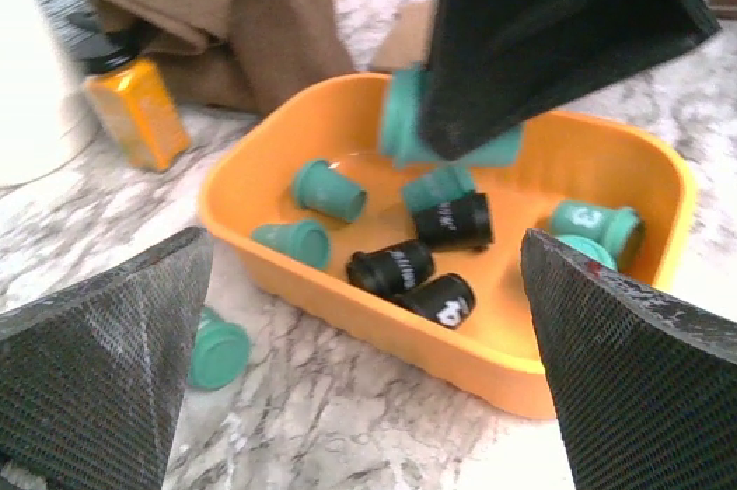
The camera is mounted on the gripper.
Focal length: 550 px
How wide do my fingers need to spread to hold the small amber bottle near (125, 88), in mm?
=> 54mm
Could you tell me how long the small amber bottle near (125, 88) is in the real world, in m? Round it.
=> 0.11m
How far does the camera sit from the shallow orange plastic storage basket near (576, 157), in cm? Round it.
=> 32cm
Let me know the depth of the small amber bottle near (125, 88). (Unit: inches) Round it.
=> 15in
